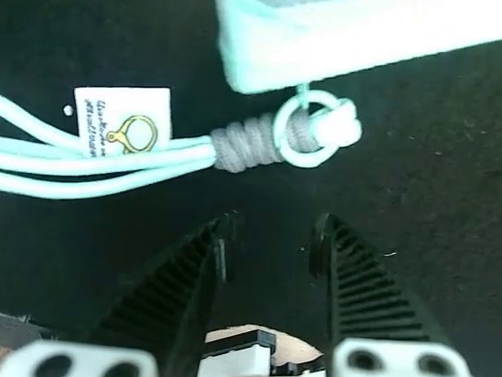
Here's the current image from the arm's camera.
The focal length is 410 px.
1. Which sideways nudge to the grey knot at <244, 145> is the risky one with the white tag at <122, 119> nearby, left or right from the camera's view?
left
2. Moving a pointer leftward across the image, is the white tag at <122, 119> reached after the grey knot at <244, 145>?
yes
